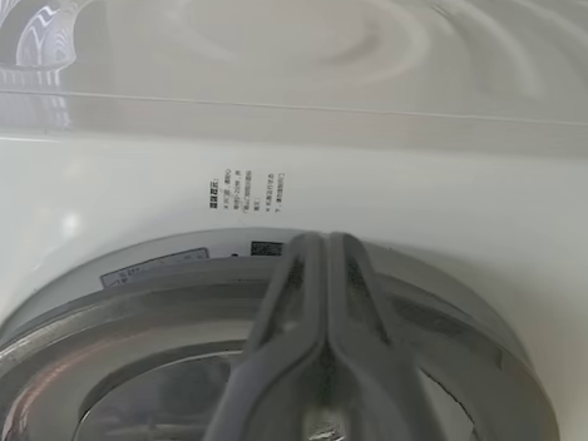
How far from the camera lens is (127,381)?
1.453 ft

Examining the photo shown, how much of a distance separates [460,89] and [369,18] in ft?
0.476

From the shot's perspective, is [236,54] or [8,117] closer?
[8,117]

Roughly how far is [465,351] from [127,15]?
0.366 metres

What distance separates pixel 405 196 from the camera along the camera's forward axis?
37.3cm

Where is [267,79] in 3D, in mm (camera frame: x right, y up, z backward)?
(-18, 98, -414)

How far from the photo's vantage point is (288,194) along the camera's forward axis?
371mm

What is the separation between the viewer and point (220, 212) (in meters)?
0.379

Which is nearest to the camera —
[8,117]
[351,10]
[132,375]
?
[8,117]

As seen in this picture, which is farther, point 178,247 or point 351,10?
point 351,10

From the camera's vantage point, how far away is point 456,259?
0.404 metres

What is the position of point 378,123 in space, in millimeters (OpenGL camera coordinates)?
(53, 61, -376)

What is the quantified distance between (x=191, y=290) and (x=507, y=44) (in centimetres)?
34.0

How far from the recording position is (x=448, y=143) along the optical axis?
0.364 m

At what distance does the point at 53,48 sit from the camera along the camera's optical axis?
1.426ft

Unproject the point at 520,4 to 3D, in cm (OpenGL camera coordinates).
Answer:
(23.7, 22.5, -60.7)

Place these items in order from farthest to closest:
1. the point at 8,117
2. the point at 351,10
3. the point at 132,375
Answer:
the point at 351,10
the point at 132,375
the point at 8,117

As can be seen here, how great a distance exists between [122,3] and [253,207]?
0.854 feet

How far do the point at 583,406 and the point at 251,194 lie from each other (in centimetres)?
33.2

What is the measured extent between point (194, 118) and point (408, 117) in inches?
5.32

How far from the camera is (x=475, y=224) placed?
38.7 centimetres

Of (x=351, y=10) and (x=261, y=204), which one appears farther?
(x=351, y=10)

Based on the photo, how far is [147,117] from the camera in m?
0.367
